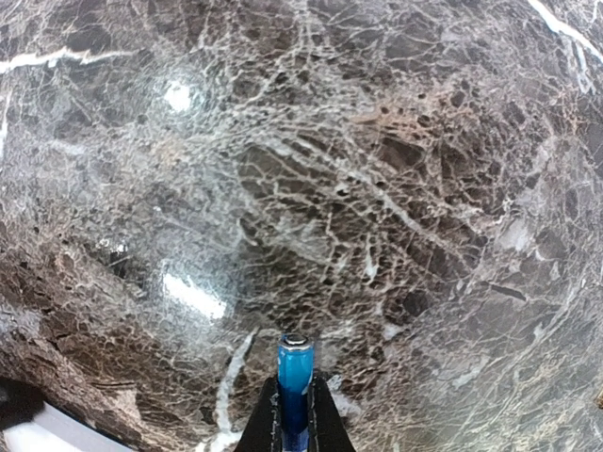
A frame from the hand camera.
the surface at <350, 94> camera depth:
84 millimetres.
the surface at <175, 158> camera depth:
88 millimetres.
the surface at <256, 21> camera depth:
82 millimetres.
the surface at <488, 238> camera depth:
88 millimetres.
